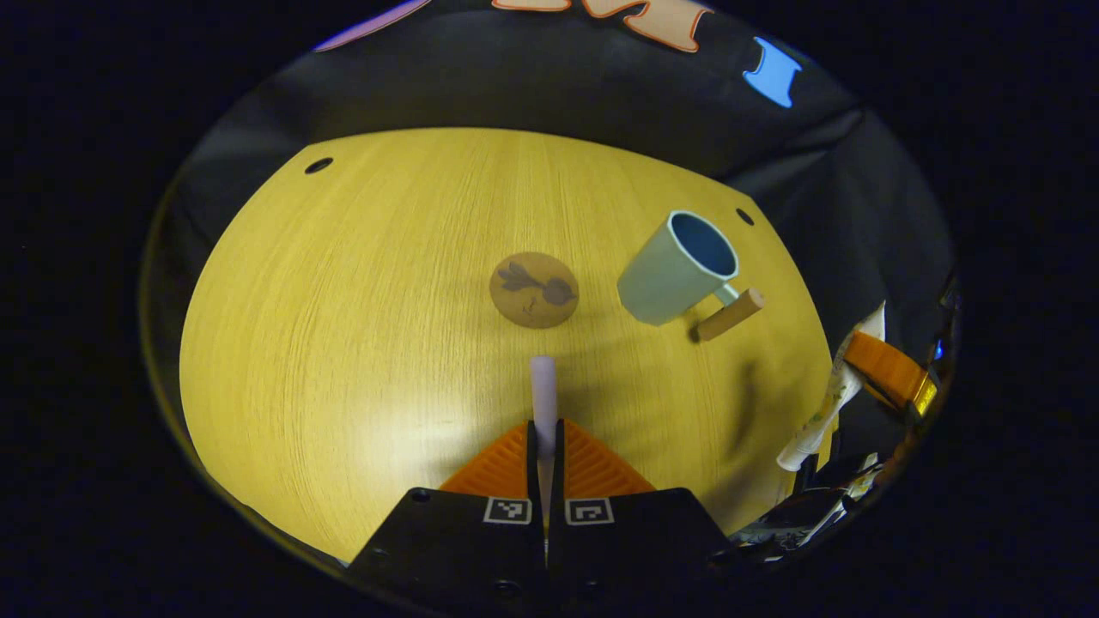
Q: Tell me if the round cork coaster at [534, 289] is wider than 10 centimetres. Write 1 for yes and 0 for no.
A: 0
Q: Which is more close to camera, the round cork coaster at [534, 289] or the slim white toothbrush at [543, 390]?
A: That would be the slim white toothbrush.
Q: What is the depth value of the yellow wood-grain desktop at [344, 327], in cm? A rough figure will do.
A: Roughly 19 centimetres.
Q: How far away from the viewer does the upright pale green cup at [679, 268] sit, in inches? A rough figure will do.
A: It's roughly 7 inches from the lens.
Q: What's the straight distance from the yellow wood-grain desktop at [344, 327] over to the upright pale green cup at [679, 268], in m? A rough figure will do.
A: Around 0.28 metres.
